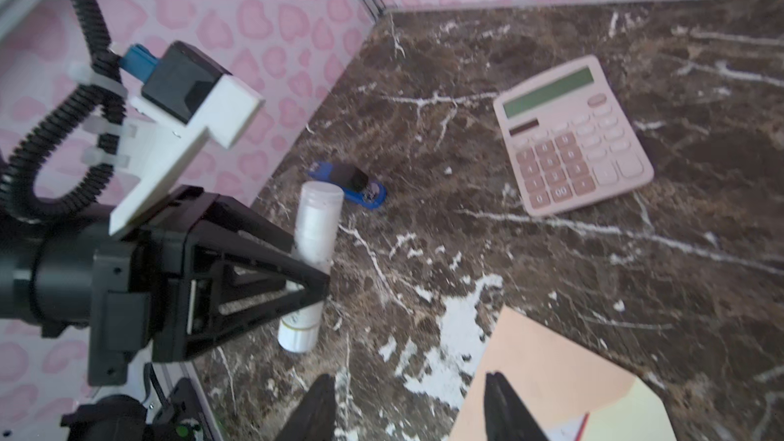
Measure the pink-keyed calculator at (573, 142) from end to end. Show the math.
True size: about 14.9 cm
Edges: (548, 70), (594, 202)
Size in the image = sqrt((594 - 548)^2 + (202 - 70)^2) = 140 px
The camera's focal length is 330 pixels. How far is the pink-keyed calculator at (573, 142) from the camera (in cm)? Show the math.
Depth = focal length * true size / size in the image = 330 * 14.9 / 140 = 35.1 cm
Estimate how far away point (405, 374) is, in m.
0.345
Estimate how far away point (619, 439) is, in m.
0.243
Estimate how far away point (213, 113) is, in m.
0.166
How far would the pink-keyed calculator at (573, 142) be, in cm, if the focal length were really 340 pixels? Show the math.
Depth = focal length * true size / size in the image = 340 * 14.9 / 140 = 36.2 cm
